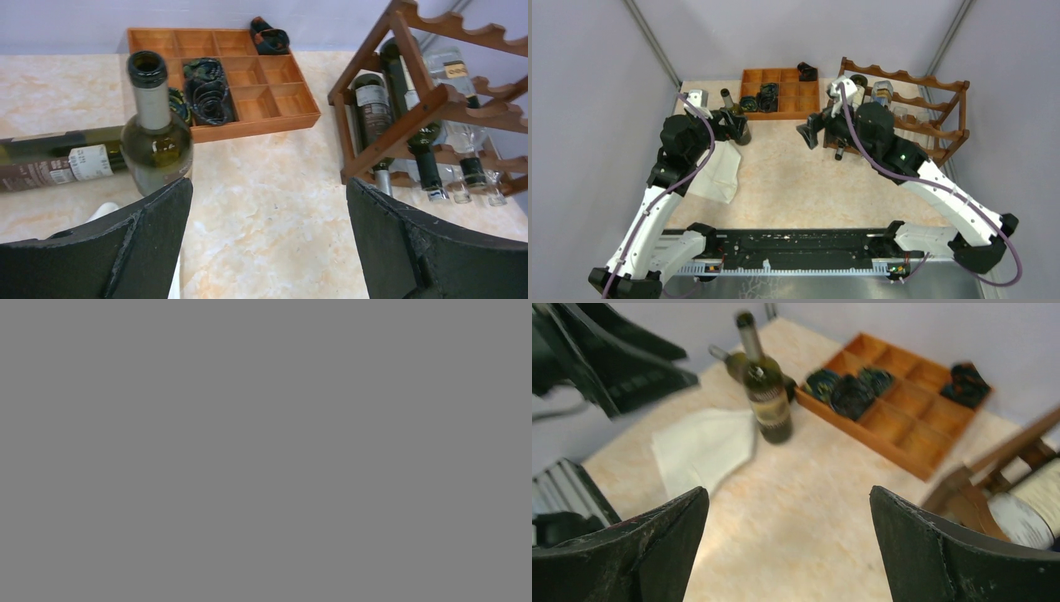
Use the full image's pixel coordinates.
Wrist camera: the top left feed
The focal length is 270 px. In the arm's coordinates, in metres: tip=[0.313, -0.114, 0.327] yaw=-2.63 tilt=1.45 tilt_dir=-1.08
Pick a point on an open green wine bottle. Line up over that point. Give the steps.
Open green wine bottle: pixel (155, 133)
Spot straight below the gripper: (219, 273)
Gap right in the picture ≈ -0.088 m
Gap up in the picture ≈ 0.086 m
Picture right, in the arm's axes = (cos(yaw), sin(yaw)) = (cos(-2.63), sin(-2.63)) = (-0.872, -0.490)
Picture up, in the arm's axes = (-sin(yaw), cos(yaw)) = (0.490, -0.872)
Move = gap right × picture right + gap up × picture up = -0.088 × (-0.872, -0.490) + 0.086 × (0.490, -0.872) = (0.119, -0.032) m
Goal = tip + move = (0.313, -0.114) + (0.119, -0.032) = (0.432, -0.146) m
Distance to move = √(0.119² + (-0.032)²) = 0.123 m
Lined up before the move (within 0.02 m)? 0.123 ≥ 0.02, so no
